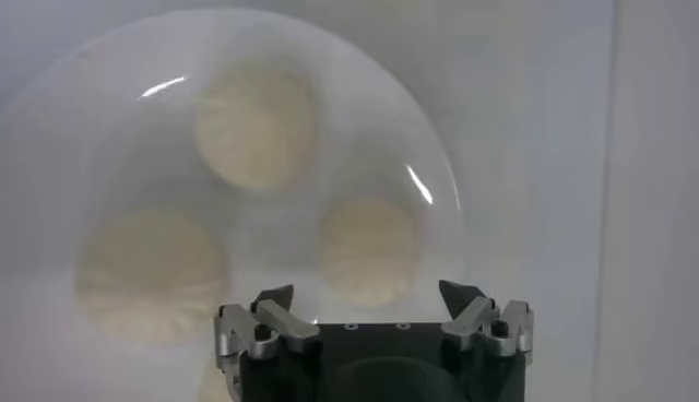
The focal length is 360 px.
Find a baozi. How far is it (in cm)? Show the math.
Position in the image: (370, 250)
Edge pixels: (369, 197), (369, 307)
Apparent span = 307 - 197 = 110 px
Real span ≈ 8.7 cm
Distance = focal length · real span / apparent span = 360 · 8.7 / 110 = 28.5 cm
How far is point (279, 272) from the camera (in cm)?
26.1
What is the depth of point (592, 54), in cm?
37.4
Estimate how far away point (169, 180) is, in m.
0.235
